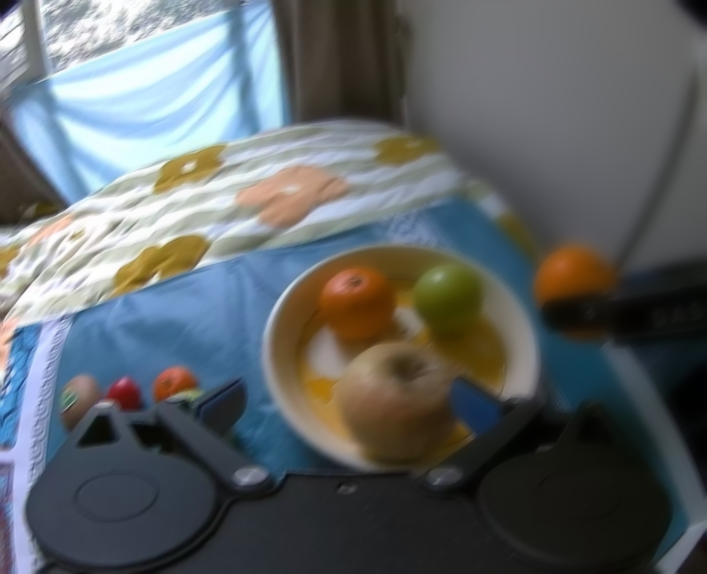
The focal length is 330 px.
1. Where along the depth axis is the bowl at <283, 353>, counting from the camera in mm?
237 millimetres
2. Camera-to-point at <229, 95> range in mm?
1182 millimetres
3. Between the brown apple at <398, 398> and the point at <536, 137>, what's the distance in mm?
883 millimetres
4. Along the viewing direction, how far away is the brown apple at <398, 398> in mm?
158 millimetres
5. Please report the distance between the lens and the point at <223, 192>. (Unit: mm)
824 millimetres
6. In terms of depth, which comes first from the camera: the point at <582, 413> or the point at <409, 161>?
the point at <582, 413>
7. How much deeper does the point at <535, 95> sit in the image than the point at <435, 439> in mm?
471 millimetres
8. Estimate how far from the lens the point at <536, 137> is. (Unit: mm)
701 millimetres
